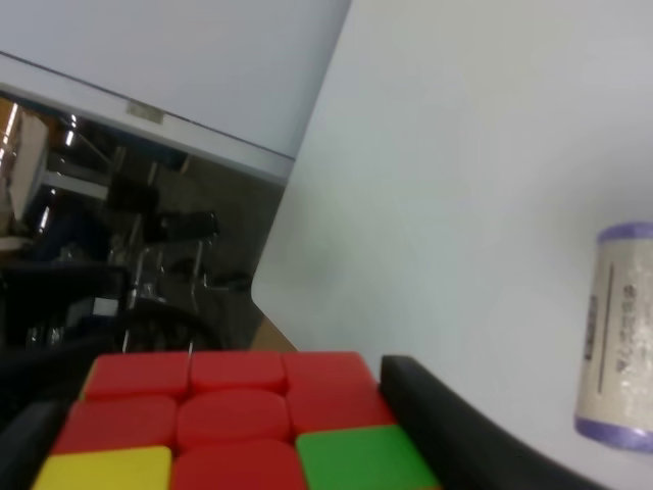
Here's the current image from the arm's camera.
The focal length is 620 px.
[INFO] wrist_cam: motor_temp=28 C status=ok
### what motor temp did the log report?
28 C

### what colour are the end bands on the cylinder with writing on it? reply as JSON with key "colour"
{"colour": "purple"}

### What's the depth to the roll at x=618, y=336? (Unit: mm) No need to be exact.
about 347 mm

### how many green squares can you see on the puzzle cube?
Just one

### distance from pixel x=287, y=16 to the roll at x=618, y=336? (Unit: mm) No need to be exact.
about 663 mm

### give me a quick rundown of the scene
A puzzle cube sits between dark gripper fingers at the bottom of the view, in front of a pale flat surface. A small cylinder with printed characters lies on that surface at the right. The left side shows a darker, cluttered area with metal tubing.

